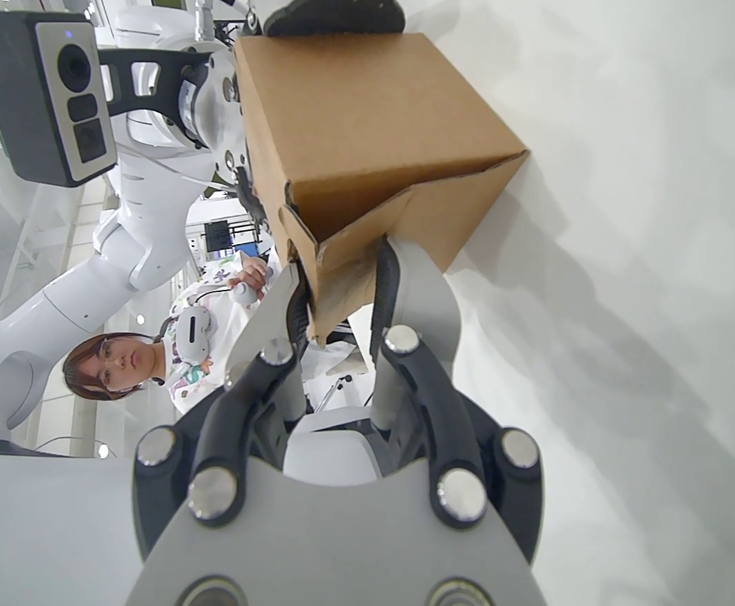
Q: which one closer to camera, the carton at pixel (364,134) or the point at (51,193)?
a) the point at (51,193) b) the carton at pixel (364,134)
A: b) the carton at pixel (364,134)
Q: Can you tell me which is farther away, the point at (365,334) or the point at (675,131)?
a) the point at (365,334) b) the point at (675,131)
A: a) the point at (365,334)
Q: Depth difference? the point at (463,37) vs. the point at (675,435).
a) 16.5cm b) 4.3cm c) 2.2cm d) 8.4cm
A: c) 2.2cm
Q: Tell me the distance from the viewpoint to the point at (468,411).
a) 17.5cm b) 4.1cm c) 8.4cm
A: c) 8.4cm
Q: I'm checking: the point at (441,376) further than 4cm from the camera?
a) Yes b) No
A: a) Yes
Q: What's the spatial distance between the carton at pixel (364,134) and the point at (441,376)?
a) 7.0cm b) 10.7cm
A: a) 7.0cm
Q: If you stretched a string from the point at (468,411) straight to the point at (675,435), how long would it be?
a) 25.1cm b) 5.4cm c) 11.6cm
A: b) 5.4cm
